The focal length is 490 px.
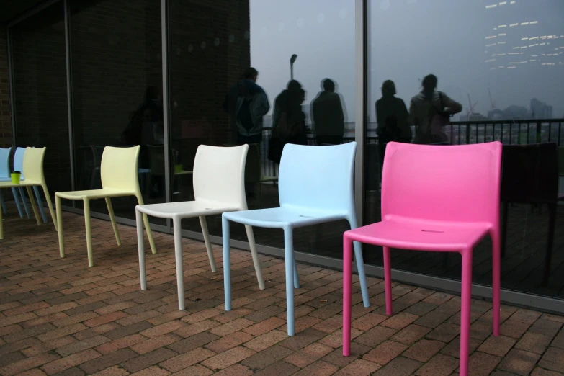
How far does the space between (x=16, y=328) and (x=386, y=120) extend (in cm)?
232

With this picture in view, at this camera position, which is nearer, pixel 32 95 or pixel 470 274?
pixel 470 274

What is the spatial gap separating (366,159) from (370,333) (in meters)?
1.26

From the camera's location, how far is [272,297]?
2.81 meters

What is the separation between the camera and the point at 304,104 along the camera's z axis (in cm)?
348

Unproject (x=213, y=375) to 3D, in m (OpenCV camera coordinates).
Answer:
(-0.26, 0.71, 1.86)

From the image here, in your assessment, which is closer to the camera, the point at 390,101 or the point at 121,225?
the point at 390,101

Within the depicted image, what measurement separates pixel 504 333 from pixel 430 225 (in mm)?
594

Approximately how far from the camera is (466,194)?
2174 mm

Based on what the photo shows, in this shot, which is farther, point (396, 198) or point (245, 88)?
point (245, 88)

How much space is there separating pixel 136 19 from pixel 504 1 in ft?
11.7

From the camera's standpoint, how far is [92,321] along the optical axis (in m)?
2.45

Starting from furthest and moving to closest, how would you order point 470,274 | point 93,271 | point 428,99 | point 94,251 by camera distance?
1. point 94,251
2. point 93,271
3. point 428,99
4. point 470,274

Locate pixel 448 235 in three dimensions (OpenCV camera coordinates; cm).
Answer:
(67, 19, 198)

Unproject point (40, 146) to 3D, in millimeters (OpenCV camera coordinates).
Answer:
(-3272, -562, 6695)

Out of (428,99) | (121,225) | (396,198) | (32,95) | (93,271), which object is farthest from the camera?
(32,95)

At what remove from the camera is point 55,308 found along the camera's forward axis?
8.72 feet

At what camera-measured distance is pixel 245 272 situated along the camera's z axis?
11.0ft

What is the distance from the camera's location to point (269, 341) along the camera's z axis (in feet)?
7.16

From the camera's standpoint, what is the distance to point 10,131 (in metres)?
7.16

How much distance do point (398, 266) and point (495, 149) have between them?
1.22 metres

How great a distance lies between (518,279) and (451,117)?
37.6 inches

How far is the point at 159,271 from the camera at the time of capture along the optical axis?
3.41 metres
